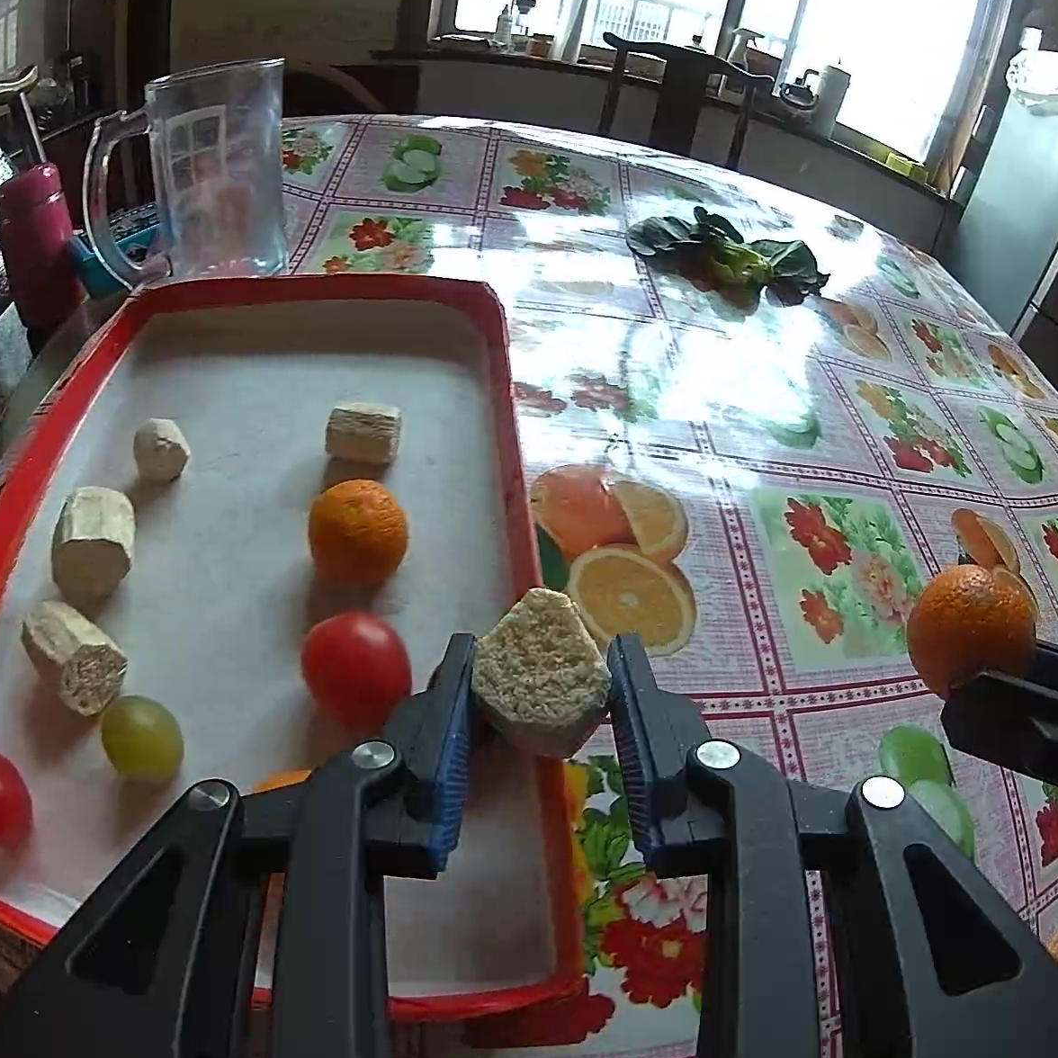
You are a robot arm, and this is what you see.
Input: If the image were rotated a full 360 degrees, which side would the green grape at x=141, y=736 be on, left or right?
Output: left
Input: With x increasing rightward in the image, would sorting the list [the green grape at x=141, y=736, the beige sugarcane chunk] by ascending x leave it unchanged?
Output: yes
